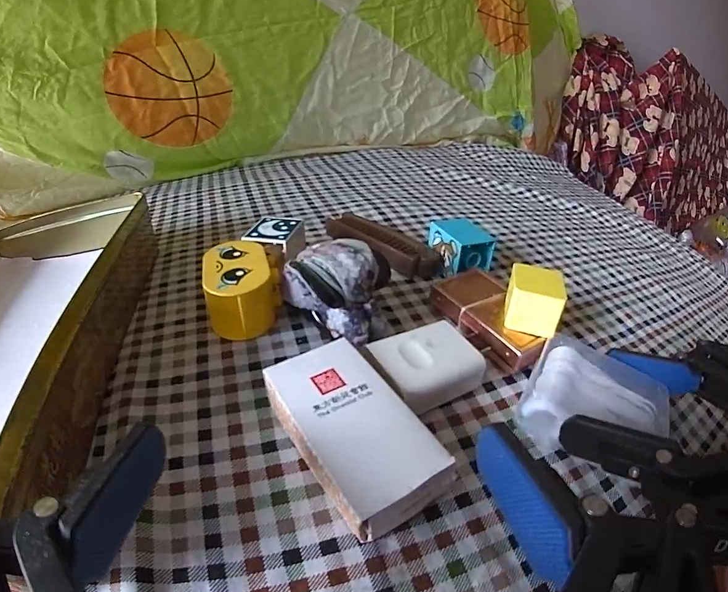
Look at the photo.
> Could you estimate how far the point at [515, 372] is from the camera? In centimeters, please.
18.4 centimeters
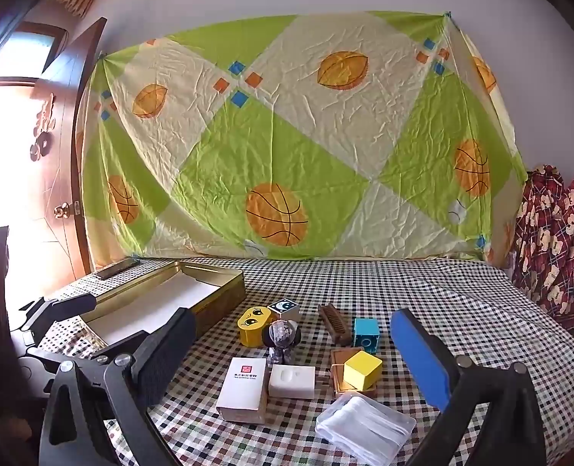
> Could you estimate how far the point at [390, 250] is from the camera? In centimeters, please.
55.2 centimeters
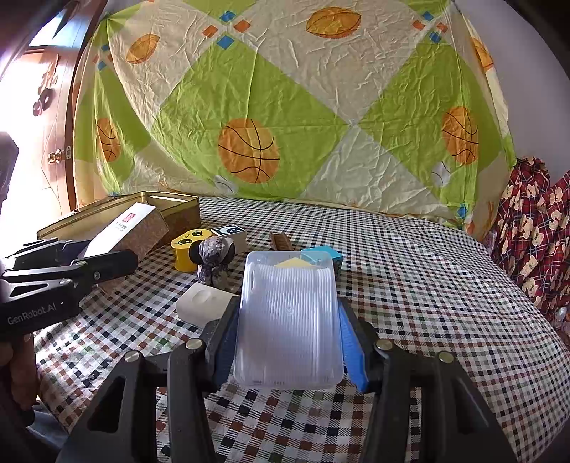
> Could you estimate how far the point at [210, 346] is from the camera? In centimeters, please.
7.4 centimeters
